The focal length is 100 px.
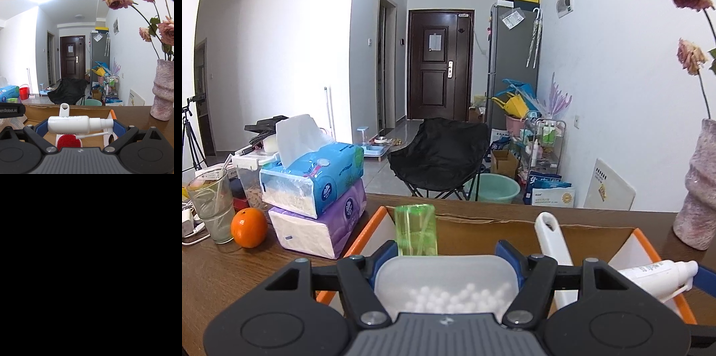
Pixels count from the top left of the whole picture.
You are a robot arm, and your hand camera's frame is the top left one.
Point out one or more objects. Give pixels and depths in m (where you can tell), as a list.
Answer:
- ceiling [30, 8]
- wooden table [147, 128]
- white spray bottle [70, 124]: 0.107 m

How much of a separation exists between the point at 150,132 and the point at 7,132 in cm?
12.8

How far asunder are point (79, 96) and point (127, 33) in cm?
123.4

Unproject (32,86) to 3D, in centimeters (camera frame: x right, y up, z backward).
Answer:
(-153.7, 4.9, -250.4)

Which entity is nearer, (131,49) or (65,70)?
(131,49)

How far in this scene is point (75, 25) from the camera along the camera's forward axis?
378.0 cm

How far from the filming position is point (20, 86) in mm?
2491

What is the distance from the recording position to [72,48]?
429.0 cm

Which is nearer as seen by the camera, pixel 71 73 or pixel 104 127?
pixel 104 127

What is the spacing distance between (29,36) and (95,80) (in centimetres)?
229.5

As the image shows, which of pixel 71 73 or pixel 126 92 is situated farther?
pixel 71 73

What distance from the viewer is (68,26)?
12.417 feet

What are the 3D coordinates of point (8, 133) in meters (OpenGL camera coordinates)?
(-0.070, -0.040, -0.061)

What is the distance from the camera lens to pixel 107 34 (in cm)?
255.8

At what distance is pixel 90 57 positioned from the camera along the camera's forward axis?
9.103ft

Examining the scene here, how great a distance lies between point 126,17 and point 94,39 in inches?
58.50

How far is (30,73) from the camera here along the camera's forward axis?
2.408m

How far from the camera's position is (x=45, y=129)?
9.9 cm
